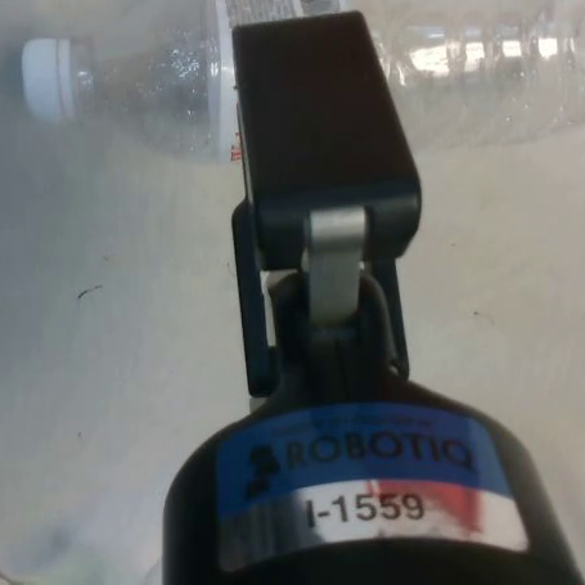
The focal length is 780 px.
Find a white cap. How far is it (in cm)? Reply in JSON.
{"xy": [46, 57], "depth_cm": 29.5}
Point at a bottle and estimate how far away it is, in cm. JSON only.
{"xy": [489, 57], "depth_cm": 28.3}
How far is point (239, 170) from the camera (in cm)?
38.0
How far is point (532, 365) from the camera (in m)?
0.50
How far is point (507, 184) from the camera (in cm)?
40.0
